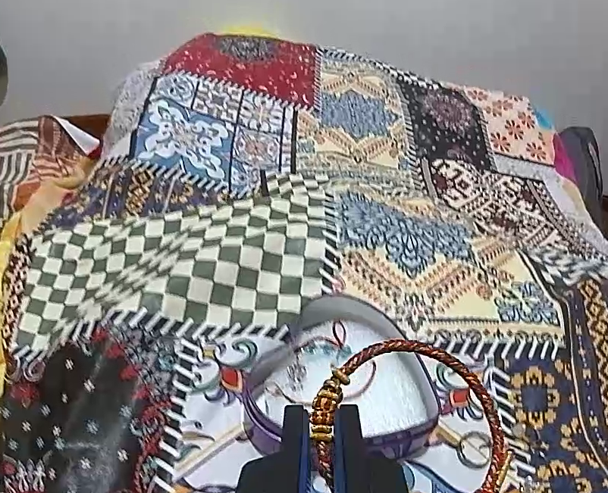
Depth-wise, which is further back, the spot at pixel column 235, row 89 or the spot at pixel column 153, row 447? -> The spot at pixel column 235, row 89
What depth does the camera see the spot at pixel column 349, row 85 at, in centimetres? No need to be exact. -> Approximately 74 cm
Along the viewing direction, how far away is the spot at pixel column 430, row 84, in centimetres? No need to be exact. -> Approximately 82 cm
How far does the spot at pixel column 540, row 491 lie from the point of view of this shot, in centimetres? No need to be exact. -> Approximately 21 cm
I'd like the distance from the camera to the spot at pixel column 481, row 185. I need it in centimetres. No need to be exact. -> Approximately 64 cm
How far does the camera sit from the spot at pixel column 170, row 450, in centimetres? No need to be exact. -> Approximately 22 cm
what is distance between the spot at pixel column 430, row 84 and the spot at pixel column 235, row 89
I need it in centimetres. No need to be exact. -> Approximately 38 cm
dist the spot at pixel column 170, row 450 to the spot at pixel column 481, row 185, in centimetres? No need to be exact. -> Approximately 57 cm
